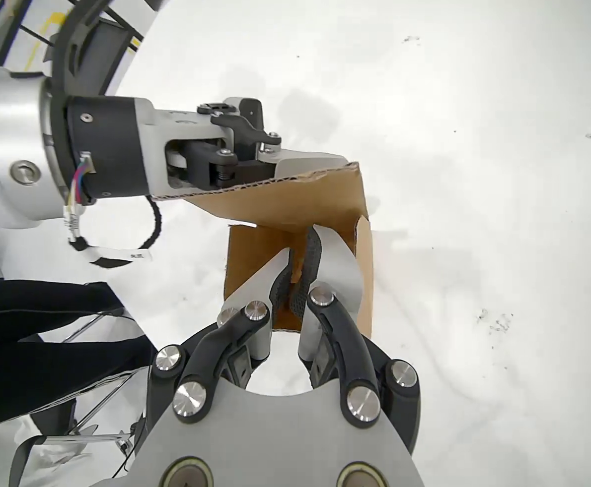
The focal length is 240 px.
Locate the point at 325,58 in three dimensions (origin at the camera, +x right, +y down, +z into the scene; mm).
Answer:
(31, -202, 253)

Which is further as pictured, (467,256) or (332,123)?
(332,123)

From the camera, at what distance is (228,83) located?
0.292 meters

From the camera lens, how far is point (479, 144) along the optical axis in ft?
0.667

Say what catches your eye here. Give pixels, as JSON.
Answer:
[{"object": "carton", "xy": [287, 206]}, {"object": "tag", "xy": [128, 252]}]

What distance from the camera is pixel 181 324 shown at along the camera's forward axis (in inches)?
11.74

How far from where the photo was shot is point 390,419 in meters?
0.061

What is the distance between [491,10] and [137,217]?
468 millimetres

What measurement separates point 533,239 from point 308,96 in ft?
0.820

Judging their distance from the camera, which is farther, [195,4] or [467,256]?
[195,4]

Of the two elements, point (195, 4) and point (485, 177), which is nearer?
point (485, 177)

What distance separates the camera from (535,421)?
0.180m

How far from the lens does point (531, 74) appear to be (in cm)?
18.9

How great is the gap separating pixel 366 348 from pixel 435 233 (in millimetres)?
177

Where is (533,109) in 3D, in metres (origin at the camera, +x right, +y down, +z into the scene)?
(0.202, -0.113, 0.189)

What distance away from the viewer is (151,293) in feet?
1.031

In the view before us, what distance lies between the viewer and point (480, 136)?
20.3cm

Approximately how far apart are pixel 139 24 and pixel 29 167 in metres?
1.929
